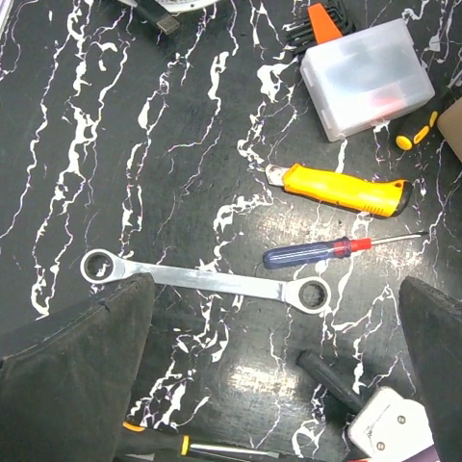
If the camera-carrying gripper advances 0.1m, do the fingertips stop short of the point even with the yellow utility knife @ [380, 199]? yes
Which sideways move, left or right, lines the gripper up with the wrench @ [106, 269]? left
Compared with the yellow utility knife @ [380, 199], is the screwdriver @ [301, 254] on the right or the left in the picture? left
